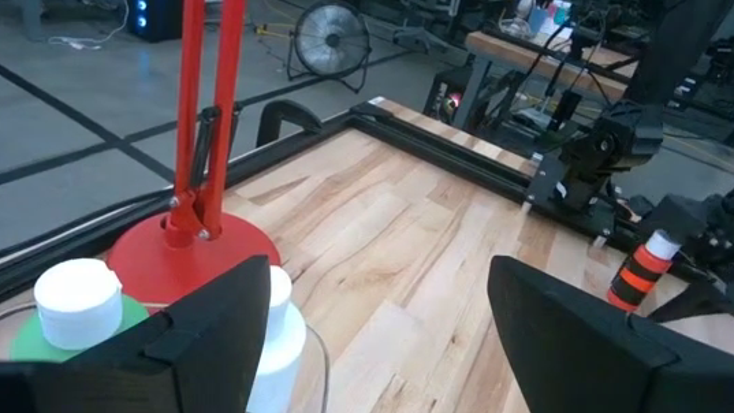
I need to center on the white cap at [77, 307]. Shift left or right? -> Left
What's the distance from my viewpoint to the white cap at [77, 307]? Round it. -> 6 inches
